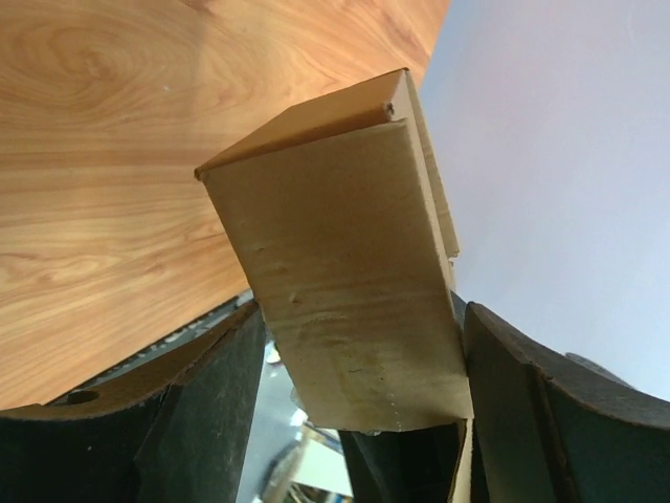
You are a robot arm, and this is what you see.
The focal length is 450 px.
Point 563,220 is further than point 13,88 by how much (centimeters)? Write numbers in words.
fifty-four centimetres
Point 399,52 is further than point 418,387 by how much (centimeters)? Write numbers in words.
thirty-eight centimetres
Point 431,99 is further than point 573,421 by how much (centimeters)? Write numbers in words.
sixty-five centimetres
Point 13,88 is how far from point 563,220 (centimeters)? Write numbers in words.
seventy-one centimetres
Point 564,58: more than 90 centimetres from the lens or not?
no
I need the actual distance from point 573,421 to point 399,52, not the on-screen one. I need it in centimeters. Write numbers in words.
fifty-two centimetres
